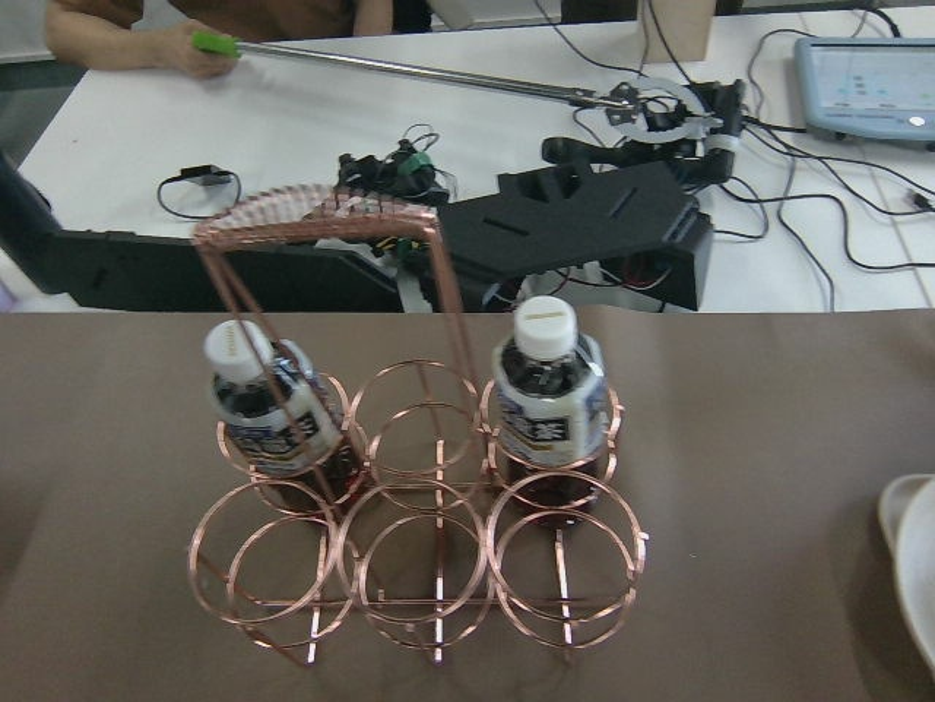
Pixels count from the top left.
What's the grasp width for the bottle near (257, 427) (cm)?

Approx. 5.8cm.

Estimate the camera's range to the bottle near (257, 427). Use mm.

Approx. 372mm.

